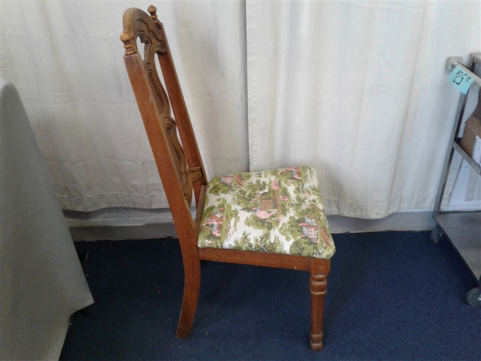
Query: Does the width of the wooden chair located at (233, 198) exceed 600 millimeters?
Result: No
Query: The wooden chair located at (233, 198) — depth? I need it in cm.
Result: Approximately 196.4 centimeters
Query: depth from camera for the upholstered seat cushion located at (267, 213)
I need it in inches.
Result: Approximately 74.0 inches
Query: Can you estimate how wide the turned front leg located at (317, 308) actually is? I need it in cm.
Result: Approximately 4.2 centimeters
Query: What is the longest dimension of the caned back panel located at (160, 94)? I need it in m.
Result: Approximately 0.600 meters
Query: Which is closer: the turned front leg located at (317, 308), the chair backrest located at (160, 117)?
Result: The chair backrest
